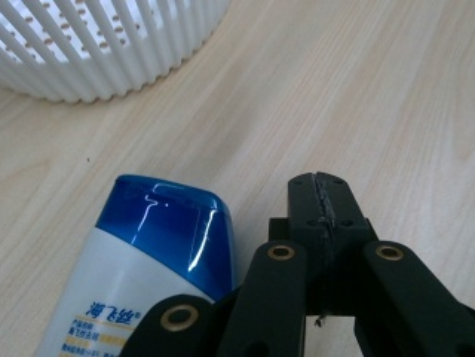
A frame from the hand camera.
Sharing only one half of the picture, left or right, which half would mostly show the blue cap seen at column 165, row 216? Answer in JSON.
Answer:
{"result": "left"}
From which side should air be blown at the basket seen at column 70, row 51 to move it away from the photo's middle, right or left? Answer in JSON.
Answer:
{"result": "right"}
